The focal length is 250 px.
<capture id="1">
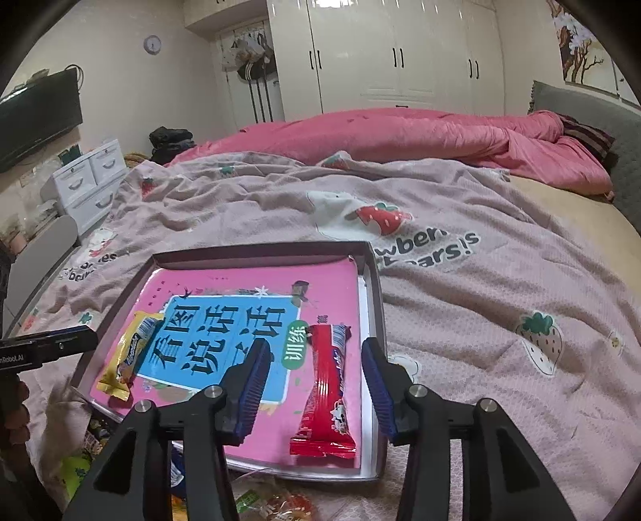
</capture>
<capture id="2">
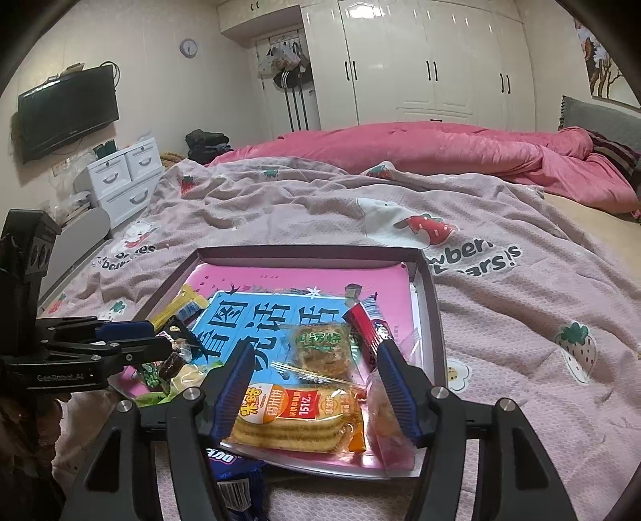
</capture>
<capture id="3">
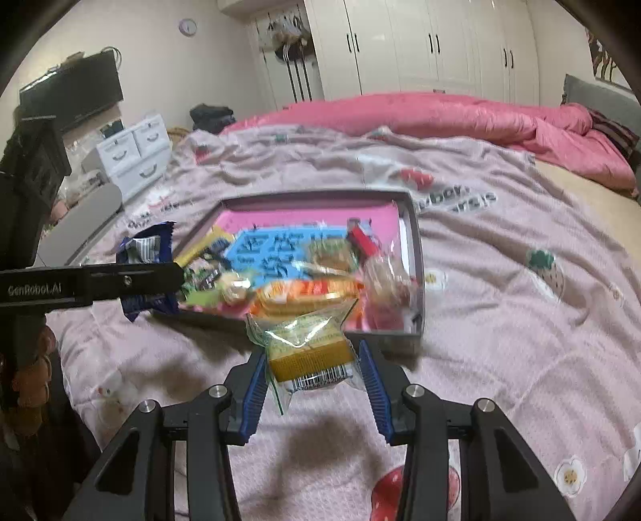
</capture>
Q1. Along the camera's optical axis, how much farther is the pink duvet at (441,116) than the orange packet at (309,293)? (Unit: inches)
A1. About 13.0in.

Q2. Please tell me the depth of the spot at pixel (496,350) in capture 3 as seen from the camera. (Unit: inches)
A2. About 5.9in.

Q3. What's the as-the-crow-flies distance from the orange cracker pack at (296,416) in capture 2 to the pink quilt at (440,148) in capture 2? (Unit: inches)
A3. About 27.2in.

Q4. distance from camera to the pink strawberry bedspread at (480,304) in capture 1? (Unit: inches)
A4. About 7.5in.

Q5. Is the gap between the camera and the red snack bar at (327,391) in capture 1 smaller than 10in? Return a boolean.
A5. True

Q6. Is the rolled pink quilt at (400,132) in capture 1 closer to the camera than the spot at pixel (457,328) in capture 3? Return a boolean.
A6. False

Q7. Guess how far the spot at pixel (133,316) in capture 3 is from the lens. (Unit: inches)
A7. About 5.7in.

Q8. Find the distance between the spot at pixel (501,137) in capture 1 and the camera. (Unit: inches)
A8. About 21.2in.

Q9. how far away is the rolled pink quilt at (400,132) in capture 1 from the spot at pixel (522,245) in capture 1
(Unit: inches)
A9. About 18.6in.

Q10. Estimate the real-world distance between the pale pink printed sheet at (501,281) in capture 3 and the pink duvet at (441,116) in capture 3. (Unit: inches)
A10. About 23.8in.

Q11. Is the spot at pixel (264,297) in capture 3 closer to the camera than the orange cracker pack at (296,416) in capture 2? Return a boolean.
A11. False

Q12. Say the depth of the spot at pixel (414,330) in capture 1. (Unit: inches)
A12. About 7.9in.

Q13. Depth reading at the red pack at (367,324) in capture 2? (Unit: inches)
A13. About 7.3in.

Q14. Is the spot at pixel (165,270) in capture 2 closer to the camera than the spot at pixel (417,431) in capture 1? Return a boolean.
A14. False

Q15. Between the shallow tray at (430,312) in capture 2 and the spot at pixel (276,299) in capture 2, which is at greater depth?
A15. The spot at pixel (276,299) in capture 2.

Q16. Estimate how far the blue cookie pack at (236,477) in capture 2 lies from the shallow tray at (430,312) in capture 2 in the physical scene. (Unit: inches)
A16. About 7.6in.

